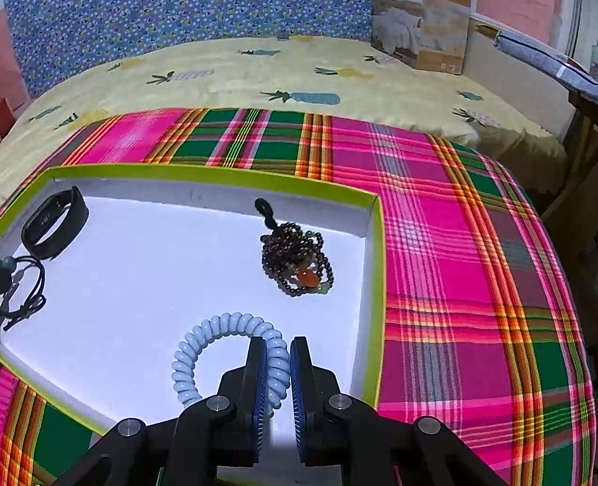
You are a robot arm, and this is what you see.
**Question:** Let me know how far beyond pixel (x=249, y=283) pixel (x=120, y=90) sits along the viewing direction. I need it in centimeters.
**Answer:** 49.0 cm

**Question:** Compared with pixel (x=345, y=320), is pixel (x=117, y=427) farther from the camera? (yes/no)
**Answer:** no

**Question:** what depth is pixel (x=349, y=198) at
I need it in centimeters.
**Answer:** 16.6 cm

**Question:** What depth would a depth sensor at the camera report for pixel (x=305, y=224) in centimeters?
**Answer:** 18.3 cm

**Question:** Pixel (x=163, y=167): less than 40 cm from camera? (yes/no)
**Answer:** yes

